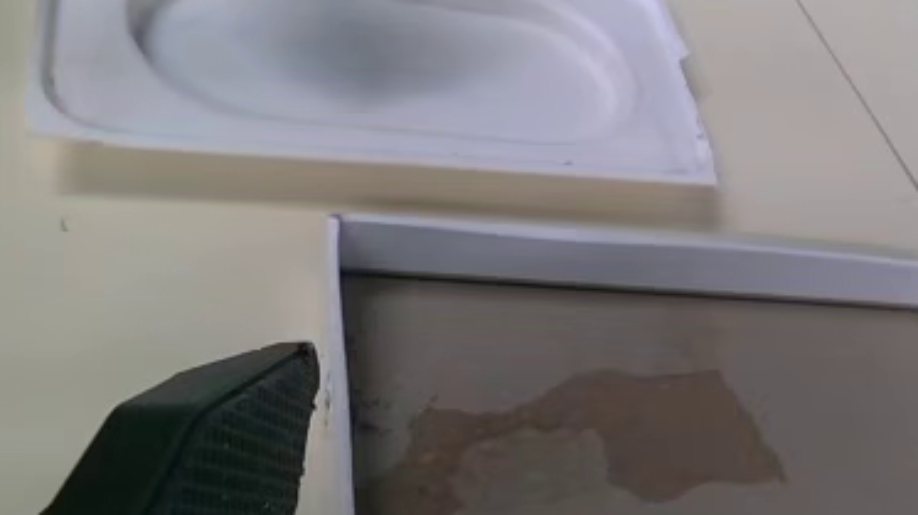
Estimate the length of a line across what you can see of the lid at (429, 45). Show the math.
Physical size ≈ 17.3 cm
Edges: (44, 3), (682, 74)
Apparent size = √((682 - 44)² + (74 - 3)²) = 642 px
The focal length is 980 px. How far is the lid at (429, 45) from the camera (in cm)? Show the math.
Depth = focal length · physical size / apparent size = 980 · 17.3 / 642 = 26.4 cm
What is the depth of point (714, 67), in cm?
31.1
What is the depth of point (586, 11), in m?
0.30
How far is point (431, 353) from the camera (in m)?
0.21
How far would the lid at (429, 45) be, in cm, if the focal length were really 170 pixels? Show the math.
Depth = focal length · physical size / apparent size = 170 · 17.3 / 642 = 4.6 cm
